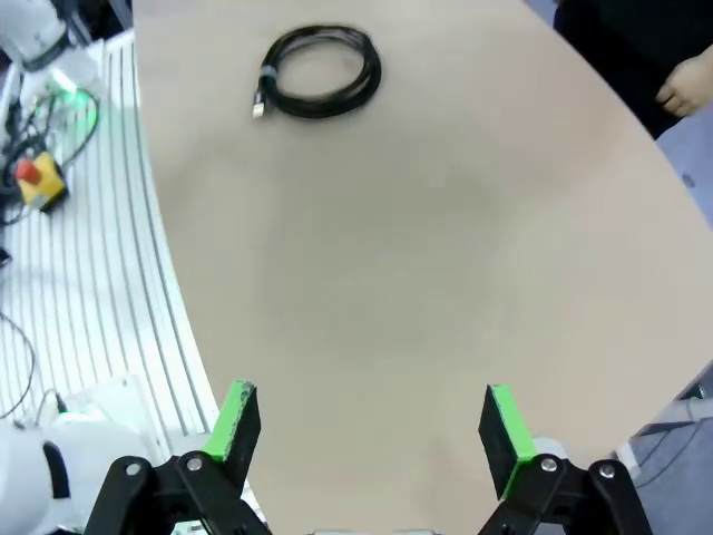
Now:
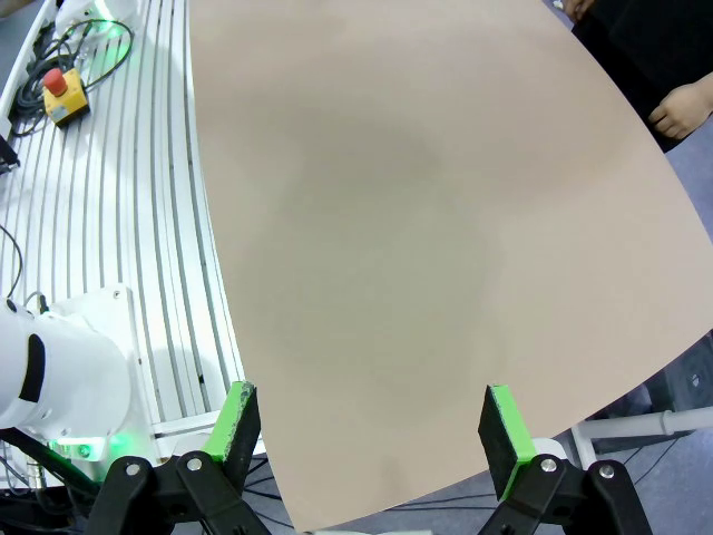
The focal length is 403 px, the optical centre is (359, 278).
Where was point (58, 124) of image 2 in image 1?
[42, 209]
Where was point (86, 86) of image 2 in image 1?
[61, 165]
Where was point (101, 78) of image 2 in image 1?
[75, 154]
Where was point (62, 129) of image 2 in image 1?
[47, 215]
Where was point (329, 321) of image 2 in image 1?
[315, 413]
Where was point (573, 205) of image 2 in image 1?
[565, 236]
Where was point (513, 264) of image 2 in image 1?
[501, 321]
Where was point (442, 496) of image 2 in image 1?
hidden
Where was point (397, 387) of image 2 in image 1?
[389, 469]
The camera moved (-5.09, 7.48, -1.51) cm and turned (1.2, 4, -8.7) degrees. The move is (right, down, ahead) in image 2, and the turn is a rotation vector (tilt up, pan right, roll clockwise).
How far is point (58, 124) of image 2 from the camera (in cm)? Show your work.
In image 1: (42, 209)
Lens distortion: too large to triangulate
Depth by eye ≈ 54.0 cm
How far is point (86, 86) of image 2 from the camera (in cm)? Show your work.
In image 1: (61, 165)
Lens distortion: too large to triangulate
Depth by eye ≈ 58.5 cm
